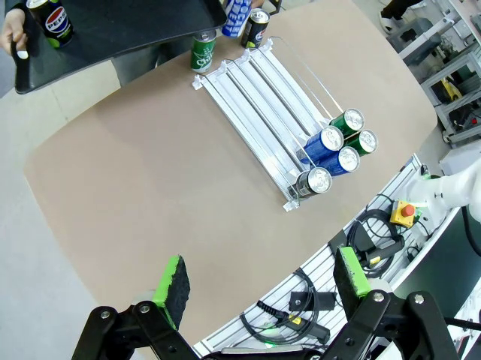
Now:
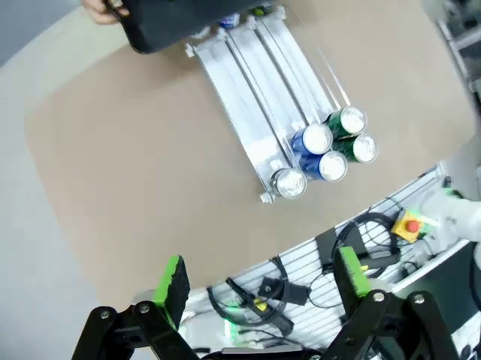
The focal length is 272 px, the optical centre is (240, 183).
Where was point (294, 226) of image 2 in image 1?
[318, 228]
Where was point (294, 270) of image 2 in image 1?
[317, 278]
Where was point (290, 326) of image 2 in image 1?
[327, 333]
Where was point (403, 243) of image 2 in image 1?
[402, 230]
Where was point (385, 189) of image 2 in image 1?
[382, 180]
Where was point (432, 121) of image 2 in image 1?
[403, 117]
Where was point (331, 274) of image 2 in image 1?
hidden
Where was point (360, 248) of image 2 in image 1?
[369, 243]
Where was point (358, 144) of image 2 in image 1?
[362, 138]
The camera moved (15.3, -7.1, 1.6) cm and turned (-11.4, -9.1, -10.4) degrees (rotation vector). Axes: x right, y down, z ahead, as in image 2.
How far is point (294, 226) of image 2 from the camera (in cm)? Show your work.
Match in image 1: (318, 228)
Lens distortion: small
Corrected for the turn = (318, 228) rotated by (11.4, 9.1, 10.4) degrees = (360, 193)
Shift in x = 360 - 294 = 66 px
Pixels from centre = 360 - 240 = 120 px
Depth = (focal length · move right - pixels from centre · move ahead) / shift = (272 · 15.3 - 120 · 1.6) / 66 = (4161.6 - 192) / 66 = 3969.6 / 66 = 60.1 cm
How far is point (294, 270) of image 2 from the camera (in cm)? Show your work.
Match in image 1: (317, 278)
Lens distortion: too large to triangulate
Estimated depth ≈ 76.1 cm
